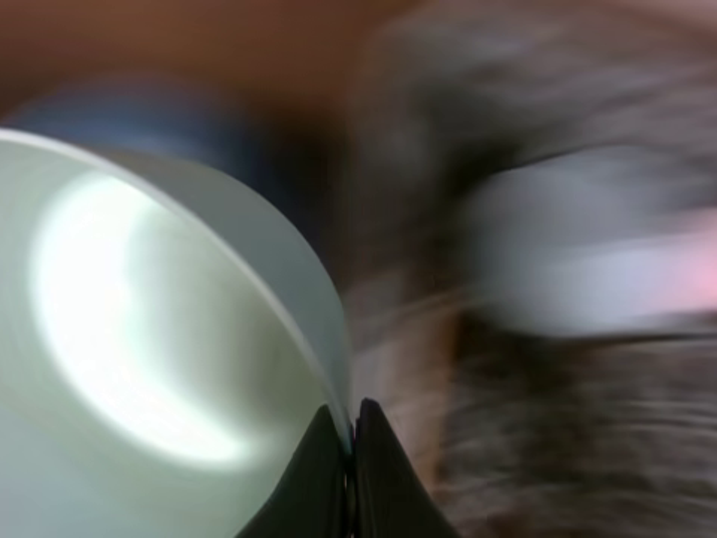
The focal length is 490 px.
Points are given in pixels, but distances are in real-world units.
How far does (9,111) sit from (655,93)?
1.402 feet

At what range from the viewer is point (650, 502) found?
0.344 metres

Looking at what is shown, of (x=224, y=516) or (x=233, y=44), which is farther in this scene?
(x=233, y=44)

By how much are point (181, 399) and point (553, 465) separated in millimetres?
286

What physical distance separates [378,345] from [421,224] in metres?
0.094

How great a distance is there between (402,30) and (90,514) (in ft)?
1.290

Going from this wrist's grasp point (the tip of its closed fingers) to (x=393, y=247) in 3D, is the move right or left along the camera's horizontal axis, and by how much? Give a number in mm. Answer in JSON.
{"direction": "right", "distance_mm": 29}

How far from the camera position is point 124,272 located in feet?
0.444

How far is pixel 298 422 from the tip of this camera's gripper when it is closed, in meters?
0.043

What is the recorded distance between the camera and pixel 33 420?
0.434 ft

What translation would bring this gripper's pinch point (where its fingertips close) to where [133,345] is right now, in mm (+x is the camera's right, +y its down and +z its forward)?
(-63, -12, 46)

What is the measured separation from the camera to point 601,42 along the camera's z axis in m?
0.410

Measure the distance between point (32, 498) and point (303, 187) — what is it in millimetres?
257

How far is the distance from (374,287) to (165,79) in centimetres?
21.3

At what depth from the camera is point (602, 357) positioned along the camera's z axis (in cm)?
35.9

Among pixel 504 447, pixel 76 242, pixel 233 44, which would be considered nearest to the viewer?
pixel 76 242

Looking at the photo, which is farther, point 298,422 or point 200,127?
point 200,127

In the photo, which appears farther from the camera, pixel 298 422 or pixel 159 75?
pixel 159 75

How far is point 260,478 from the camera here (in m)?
0.135

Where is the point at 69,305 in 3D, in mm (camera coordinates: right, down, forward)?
(-84, 11, 136)

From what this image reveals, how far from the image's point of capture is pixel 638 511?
1.123 ft

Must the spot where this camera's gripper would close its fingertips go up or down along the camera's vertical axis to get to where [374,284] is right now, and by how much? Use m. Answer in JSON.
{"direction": "up", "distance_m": 0.024}

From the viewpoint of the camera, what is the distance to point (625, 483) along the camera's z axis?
343 mm

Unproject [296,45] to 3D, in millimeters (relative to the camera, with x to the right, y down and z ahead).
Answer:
(-49, -175, 376)

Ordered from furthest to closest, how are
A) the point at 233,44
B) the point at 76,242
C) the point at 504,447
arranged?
the point at 233,44 → the point at 504,447 → the point at 76,242

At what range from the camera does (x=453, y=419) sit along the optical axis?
0.330 metres

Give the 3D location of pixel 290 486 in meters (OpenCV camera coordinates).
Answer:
(-0.009, 0.028, 0.063)
